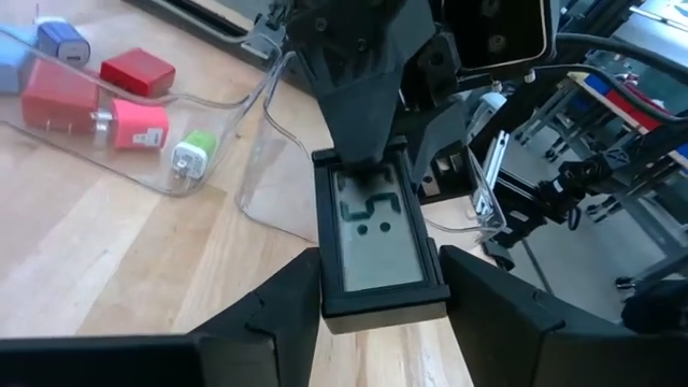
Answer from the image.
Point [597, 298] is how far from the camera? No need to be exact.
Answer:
2.5m.
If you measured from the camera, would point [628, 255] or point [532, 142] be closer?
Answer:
Point [628, 255].
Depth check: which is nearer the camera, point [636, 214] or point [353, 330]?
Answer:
Point [353, 330].
